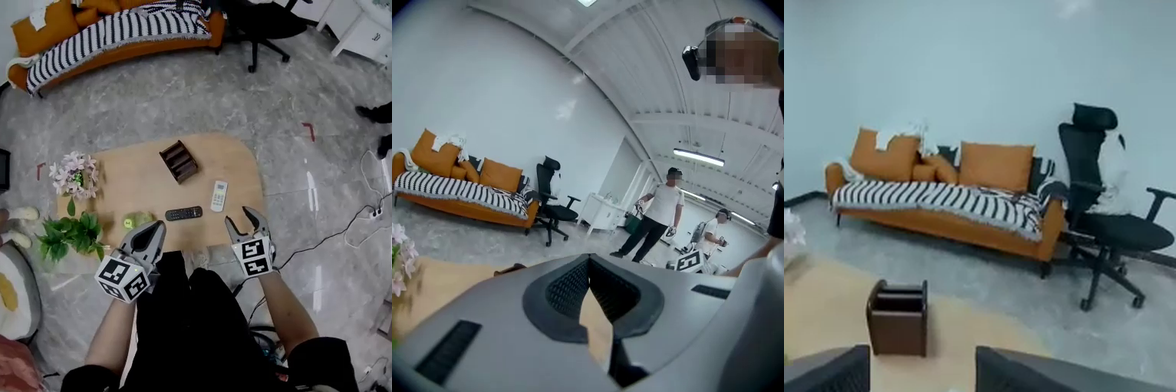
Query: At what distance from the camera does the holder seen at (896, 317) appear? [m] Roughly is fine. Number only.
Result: 0.3
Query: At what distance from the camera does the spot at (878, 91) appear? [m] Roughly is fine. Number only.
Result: 1.9
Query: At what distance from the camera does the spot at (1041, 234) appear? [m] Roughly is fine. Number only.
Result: 1.3
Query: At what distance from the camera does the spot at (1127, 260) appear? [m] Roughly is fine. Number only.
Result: 1.8
